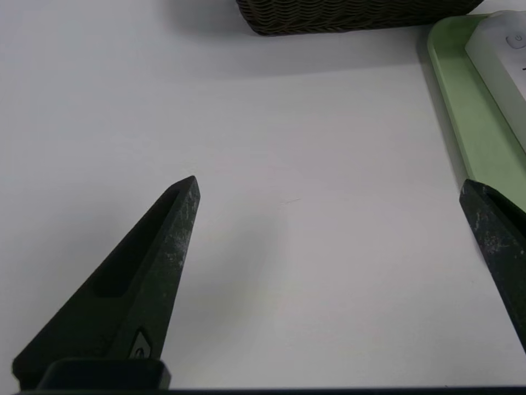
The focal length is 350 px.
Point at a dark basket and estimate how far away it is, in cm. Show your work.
Position in the image: (274, 17)
Opposite edges: (244, 17), (444, 17)
Span in pixels = 444 - 244 = 200 px
Physical span ≈ 19.8 cm
Depth = focal length * physical span / span in pixels = 350 * 19.8 / 200 = 34.6 cm
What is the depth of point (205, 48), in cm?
34.6
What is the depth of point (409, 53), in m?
0.349
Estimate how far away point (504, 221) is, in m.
0.100
